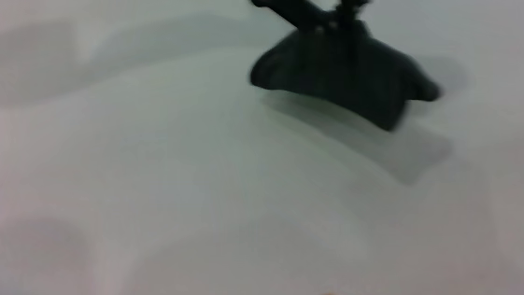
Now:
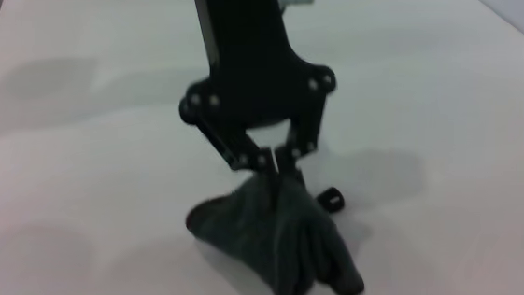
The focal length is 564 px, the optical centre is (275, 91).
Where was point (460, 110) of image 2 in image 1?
[450, 43]
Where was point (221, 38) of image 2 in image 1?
moved
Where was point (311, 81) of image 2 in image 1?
moved
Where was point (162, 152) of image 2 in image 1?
[138, 114]
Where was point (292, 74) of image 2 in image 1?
moved
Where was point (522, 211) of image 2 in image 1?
[514, 150]
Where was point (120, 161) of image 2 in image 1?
[94, 126]
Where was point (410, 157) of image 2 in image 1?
hidden
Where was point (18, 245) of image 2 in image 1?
out of view
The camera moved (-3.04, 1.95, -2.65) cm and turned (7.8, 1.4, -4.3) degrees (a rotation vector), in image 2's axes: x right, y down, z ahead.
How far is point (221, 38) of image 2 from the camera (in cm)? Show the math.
Match in image 1: it moved, so can't triangulate
Depth ≈ 31.4 cm
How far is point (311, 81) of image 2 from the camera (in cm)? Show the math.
Match in image 1: it moved, so can't triangulate
Depth ≈ 31.7 cm
